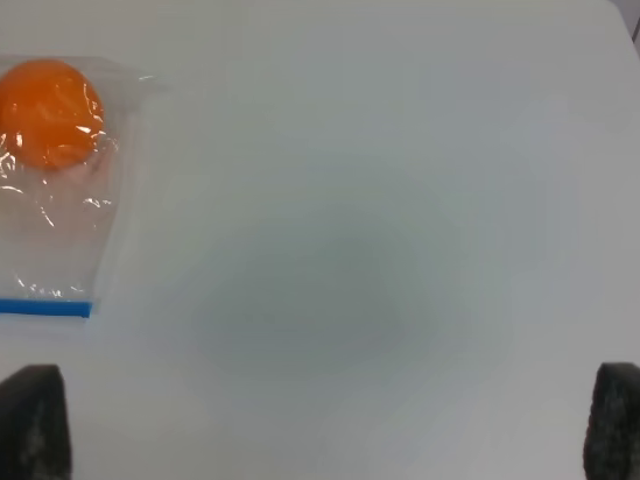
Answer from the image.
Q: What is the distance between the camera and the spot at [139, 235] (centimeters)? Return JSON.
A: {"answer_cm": 48.3}
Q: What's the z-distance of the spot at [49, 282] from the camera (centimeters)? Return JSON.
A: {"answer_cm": 46.0}
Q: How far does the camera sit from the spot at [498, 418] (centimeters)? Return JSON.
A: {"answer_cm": 40.2}
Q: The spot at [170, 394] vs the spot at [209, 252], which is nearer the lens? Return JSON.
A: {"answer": "spot at [170, 394]"}
